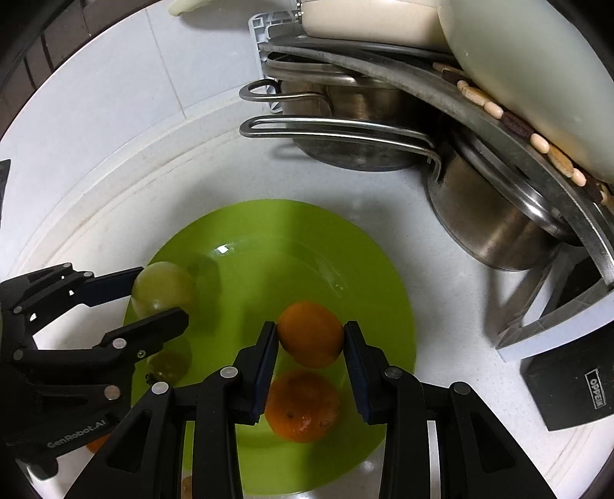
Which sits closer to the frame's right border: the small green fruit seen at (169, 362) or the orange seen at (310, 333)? The orange.
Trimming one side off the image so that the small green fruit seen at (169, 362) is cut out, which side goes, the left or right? Left.
